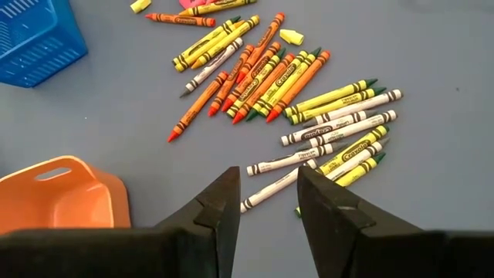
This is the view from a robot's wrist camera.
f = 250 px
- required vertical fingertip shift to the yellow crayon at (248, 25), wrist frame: 2.9 inches up
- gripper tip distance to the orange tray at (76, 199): 9.3 inches
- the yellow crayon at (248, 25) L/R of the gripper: left
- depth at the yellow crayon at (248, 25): 10.7 inches
